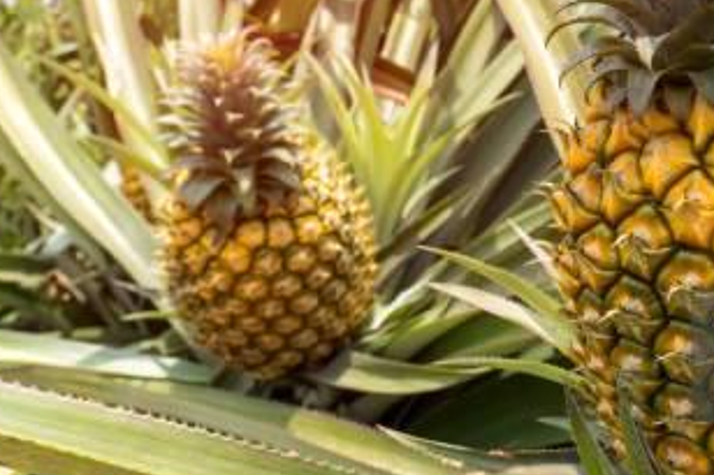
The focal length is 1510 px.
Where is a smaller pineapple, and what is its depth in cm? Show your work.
Location: (258, 218)
Opposite edges: (214, 40), (297, 367)
Size in the image = √((297 − 214)² + (367 − 40)²) = 337 px
Real size ≈ 17.8 cm
Depth = focal length × real size ÷ size in the image = 1510 × 17.8 ÷ 337 = 79.8 cm
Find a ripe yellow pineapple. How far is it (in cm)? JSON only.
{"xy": [710, 112], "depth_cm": 49.1}
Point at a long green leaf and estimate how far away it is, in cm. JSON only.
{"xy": [114, 8], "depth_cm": 110.8}
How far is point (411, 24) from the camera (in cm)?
120.2
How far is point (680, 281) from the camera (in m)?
0.48
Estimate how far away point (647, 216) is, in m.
0.49
